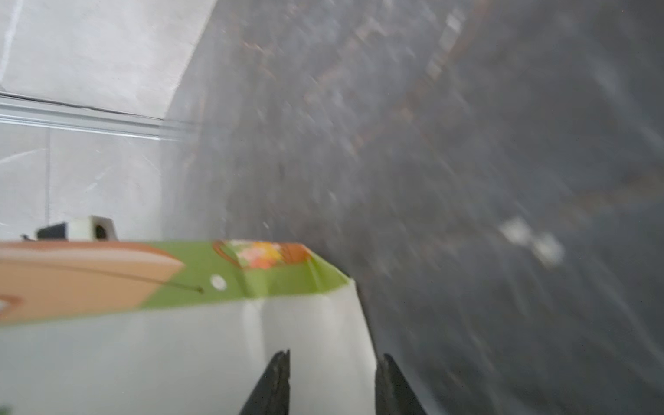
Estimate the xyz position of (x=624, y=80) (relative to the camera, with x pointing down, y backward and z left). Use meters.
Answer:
(-0.024, -0.058, -0.060)

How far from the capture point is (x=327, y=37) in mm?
137

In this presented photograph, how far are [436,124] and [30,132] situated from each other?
0.741 metres

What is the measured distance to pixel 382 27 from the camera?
0.109 meters

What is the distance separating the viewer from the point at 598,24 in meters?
0.061

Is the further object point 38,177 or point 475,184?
point 38,177

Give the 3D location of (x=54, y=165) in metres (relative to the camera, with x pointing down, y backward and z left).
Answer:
(-0.075, -0.549, 0.523)

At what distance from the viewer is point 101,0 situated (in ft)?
1.018

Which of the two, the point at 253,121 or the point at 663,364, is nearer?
the point at 663,364

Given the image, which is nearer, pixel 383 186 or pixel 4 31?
pixel 383 186

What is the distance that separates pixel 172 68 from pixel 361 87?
436mm

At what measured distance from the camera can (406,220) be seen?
0.337 feet

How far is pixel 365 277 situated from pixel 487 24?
90 mm

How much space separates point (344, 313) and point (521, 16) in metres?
0.110

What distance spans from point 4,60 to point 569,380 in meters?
0.653

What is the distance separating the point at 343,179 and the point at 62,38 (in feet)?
1.507

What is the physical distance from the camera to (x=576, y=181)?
6.5 centimetres

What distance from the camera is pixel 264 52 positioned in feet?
0.624

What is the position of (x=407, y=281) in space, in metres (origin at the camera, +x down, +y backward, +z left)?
(0.025, -0.104, -0.027)

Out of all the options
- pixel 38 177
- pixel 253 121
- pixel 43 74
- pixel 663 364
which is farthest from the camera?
pixel 38 177

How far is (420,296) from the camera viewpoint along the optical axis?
9.9cm

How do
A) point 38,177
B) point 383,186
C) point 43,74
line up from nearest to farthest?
point 383,186, point 43,74, point 38,177

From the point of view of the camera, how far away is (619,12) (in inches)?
2.31
